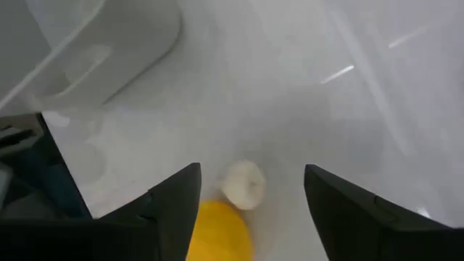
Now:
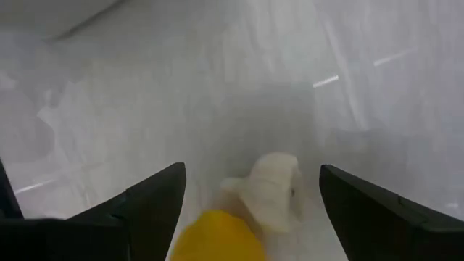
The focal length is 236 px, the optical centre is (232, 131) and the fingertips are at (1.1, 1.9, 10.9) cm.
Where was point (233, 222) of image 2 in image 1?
[219, 206]
